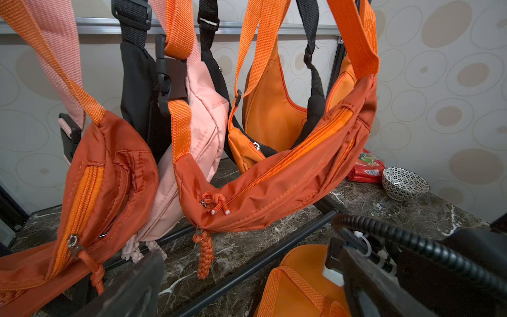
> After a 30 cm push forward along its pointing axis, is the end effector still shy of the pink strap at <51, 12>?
No
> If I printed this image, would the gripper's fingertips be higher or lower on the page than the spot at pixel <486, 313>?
The gripper's fingertips are higher in the image.
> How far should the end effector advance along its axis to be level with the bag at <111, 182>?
3.6 in from the fingertips.
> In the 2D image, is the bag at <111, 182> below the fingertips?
No.
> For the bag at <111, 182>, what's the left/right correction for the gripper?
Best guess: 5.7 in to the left.
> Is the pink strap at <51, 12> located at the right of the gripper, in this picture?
No
